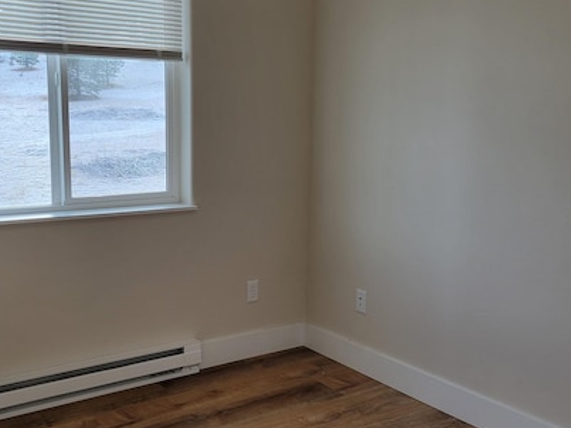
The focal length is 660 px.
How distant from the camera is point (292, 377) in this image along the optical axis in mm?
3328

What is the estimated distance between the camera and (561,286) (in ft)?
8.25

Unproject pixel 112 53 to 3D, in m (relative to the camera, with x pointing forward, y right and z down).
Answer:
(2.94, -0.77, -0.71)

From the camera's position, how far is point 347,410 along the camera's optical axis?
9.79ft

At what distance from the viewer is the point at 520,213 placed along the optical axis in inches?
104

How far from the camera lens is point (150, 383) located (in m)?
3.19

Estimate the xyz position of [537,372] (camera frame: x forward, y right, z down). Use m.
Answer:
(2.62, 0.98, 0.62)

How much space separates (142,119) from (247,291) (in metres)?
1.06

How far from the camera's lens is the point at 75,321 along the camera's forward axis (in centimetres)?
298

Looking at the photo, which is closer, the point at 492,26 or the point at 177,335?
the point at 492,26

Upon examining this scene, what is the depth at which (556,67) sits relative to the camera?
248 centimetres

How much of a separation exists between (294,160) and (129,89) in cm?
97

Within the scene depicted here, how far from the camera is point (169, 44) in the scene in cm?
311

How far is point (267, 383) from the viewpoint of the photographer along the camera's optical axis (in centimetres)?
325

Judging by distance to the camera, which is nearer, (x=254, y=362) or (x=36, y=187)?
(x=36, y=187)

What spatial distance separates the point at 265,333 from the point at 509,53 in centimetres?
190

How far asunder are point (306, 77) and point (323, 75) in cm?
10

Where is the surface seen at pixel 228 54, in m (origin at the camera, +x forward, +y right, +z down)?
(3.28, -0.28, -0.78)

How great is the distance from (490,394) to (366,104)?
4.80 ft

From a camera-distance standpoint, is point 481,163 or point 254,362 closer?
point 481,163

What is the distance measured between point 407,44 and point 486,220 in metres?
0.89
